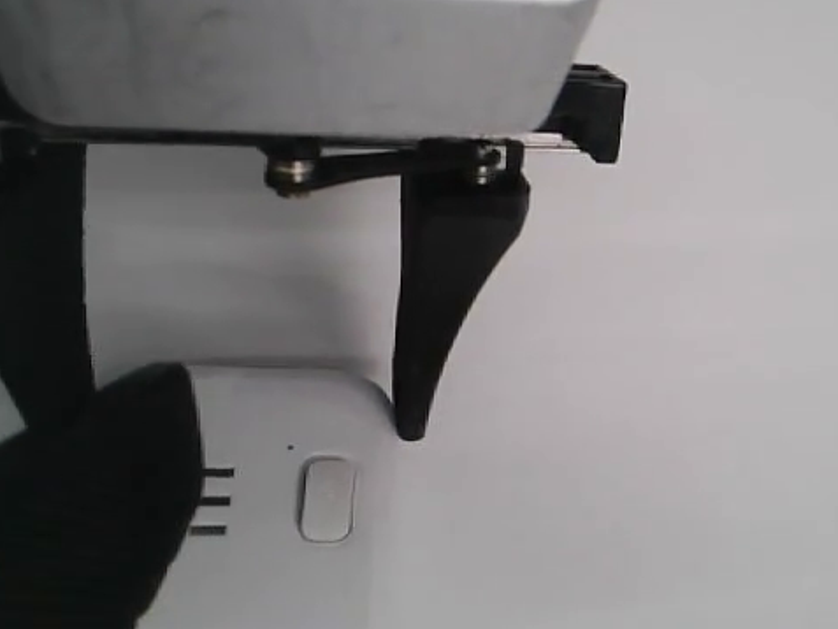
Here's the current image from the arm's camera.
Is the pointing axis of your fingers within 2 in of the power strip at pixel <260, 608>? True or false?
false
